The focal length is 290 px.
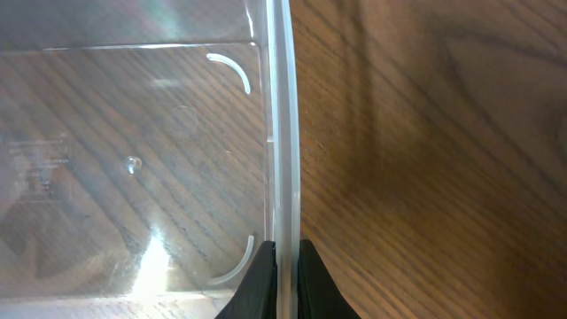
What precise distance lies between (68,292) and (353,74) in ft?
0.728

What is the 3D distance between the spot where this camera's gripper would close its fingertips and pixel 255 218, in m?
0.083

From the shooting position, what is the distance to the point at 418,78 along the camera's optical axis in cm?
18.6

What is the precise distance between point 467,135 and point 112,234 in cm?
23.1

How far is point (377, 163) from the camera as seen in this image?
0.589ft

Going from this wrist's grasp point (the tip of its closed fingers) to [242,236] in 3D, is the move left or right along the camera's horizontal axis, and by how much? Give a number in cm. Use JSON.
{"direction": "left", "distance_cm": 2.3}

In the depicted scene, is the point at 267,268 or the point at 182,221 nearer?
the point at 267,268

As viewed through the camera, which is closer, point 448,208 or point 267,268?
point 267,268

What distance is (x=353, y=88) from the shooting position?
0.609 feet

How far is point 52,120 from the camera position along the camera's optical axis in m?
0.185

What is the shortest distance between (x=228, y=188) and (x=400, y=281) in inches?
4.66

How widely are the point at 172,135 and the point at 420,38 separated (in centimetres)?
17.4

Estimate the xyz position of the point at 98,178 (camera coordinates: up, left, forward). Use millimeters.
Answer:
(-13, 115, 180)

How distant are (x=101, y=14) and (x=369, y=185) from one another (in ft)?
0.695

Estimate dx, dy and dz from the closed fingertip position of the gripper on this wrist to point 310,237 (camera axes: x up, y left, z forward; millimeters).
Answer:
(-13, -18, 80)

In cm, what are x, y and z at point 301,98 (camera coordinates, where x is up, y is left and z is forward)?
(3.8, -1.3, 18.5)

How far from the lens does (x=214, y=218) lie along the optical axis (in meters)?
0.176

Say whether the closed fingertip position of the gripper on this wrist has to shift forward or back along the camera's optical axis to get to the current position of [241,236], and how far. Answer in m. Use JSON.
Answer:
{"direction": "forward", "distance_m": 0.080}

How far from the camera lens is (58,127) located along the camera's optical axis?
0.185 metres

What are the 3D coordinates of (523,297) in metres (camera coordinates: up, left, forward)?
(-0.082, -0.144, 0.169)

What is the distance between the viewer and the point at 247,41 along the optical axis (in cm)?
18.9

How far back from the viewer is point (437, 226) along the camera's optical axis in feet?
0.572

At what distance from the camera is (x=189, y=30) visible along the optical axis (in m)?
0.191

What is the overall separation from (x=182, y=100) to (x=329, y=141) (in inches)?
3.84

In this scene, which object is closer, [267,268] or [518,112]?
[267,268]
